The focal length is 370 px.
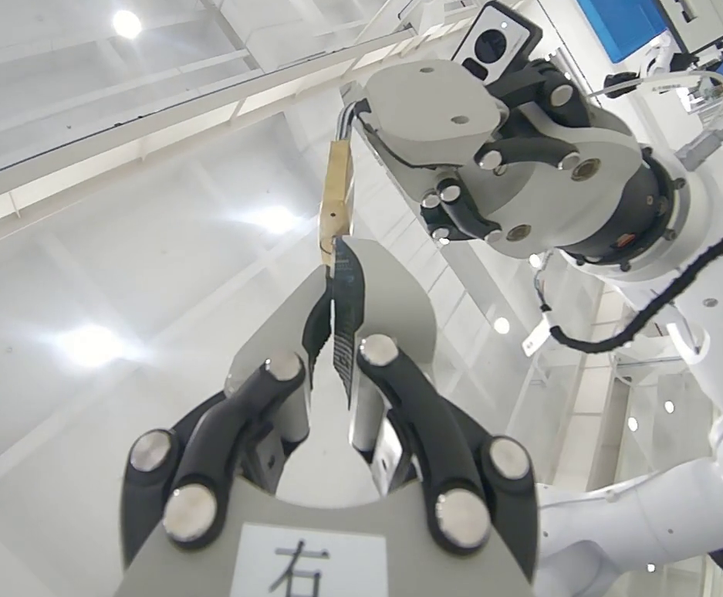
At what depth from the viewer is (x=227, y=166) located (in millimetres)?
4196

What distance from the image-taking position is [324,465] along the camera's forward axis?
3934mm

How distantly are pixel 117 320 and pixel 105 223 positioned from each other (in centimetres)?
100.1

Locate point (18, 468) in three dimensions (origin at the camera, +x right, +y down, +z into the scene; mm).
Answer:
(-2893, 1481, 2806)

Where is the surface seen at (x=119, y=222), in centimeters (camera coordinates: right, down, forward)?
(-246.9, -78.1, 349.3)

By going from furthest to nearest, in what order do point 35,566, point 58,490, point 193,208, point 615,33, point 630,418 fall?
point 630,418 > point 193,208 > point 58,490 > point 35,566 > point 615,33

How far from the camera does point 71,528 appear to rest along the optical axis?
299.4cm

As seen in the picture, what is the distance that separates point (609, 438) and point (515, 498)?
6.41 meters

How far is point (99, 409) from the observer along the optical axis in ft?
10.83

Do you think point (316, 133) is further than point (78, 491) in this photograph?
Yes

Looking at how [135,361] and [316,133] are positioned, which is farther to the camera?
[316,133]

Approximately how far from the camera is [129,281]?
11.598 ft

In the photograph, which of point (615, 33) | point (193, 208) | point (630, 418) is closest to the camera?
point (615, 33)

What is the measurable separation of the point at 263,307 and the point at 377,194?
2.05 meters

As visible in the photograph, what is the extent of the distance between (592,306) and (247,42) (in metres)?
6.37

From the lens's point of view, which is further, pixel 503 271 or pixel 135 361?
pixel 503 271

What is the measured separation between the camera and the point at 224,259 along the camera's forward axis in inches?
161.49

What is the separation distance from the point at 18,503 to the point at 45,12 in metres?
4.67

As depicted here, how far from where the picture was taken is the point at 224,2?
3.91 meters

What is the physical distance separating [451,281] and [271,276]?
2446 millimetres

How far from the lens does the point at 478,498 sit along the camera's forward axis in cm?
6.8

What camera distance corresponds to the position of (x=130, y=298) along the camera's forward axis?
354.1cm

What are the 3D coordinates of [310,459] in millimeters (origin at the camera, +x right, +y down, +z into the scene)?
(-484, 1619, 3871)
